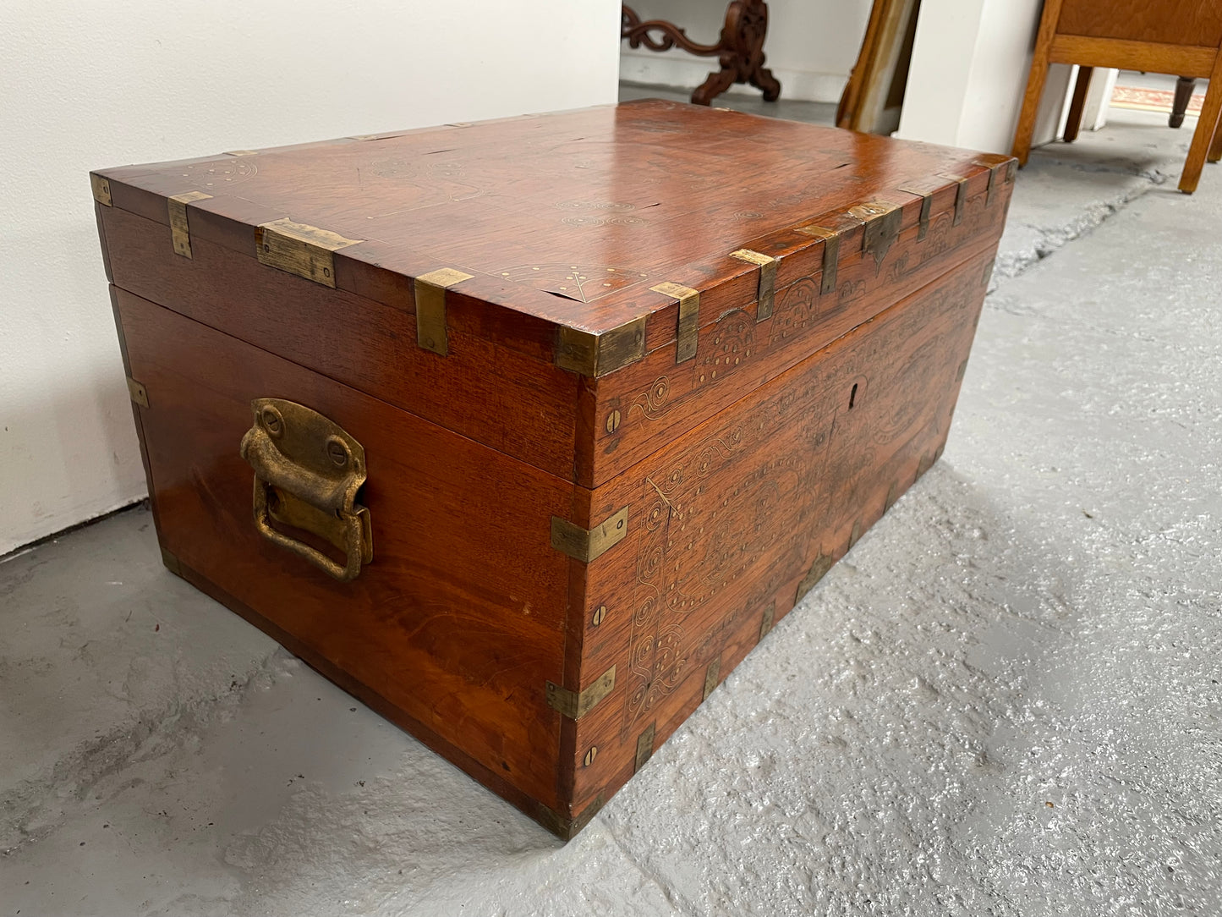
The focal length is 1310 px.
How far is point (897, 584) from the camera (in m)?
1.127
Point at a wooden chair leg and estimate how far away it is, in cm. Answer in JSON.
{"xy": [1029, 110], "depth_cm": 247.1}
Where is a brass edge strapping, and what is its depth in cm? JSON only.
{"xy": [299, 249], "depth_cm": 79.8}
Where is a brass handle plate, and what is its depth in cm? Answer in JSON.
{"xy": [308, 485], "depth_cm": 86.2}
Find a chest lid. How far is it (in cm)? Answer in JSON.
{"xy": [560, 217], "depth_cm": 88.7}
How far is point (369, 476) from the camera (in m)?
0.849
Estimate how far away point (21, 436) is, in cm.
105.9
